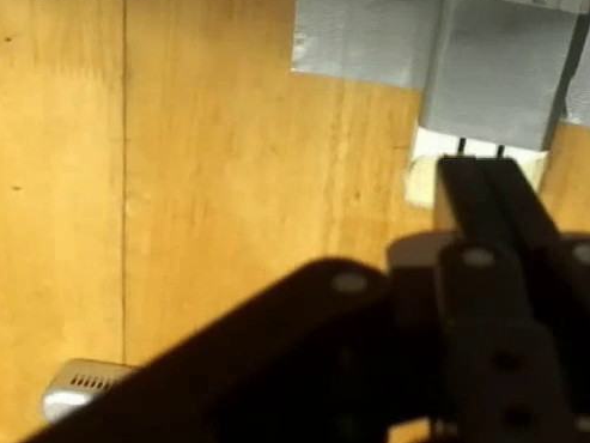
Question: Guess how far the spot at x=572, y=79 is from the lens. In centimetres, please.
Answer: Around 29.4 cm.

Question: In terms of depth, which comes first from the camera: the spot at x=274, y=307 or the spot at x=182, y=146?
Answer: The spot at x=274, y=307.

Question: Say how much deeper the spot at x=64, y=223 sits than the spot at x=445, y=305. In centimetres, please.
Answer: Around 27.3 cm.

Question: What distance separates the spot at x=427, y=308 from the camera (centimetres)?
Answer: Around 12.4 cm.

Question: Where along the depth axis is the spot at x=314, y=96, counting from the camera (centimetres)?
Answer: Around 32.3 cm.

